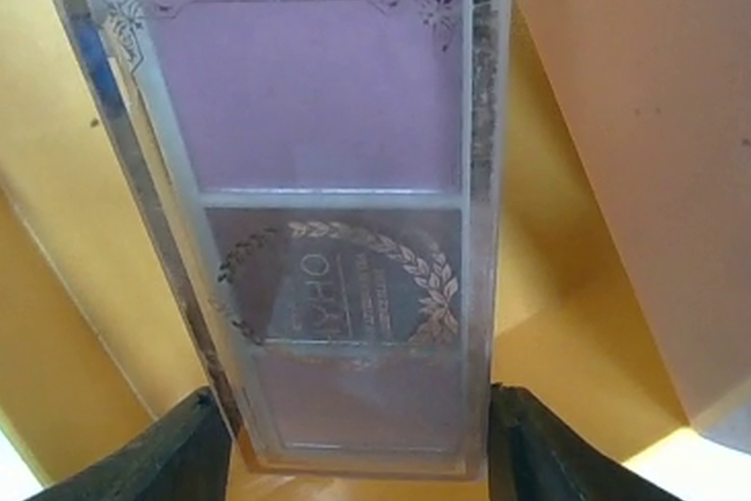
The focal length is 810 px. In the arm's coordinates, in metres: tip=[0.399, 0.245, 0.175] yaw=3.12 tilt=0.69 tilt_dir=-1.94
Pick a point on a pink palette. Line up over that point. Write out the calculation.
Pink palette: pixel (294, 64)
Going straight down, the gripper lands at: (366, 402)
Offset right in the picture: about -0.018 m
Offset up in the picture: about 0.057 m
Picture right, in the arm's axes = (cos(yaw), sin(yaw)) = (cos(3.12), sin(3.12)) = (-1.000, 0.022)
Picture up, in the arm's axes = (-sin(yaw), cos(yaw)) = (-0.022, -1.000)
Move = offset right * picture right + offset up * picture up = -0.018 * (-1.000, 0.022) + 0.057 * (-0.022, -1.000) = (0.017, -0.057) m
New position = tip + move = (0.399, 0.245) + (0.017, -0.057) = (0.416, 0.188) m
Length of the move = sqrt(0.017^2 + (-0.057)^2) = 0.059 m
Lined up to begin with (within 0.02 m)? 0.059 >= 0.02, so no
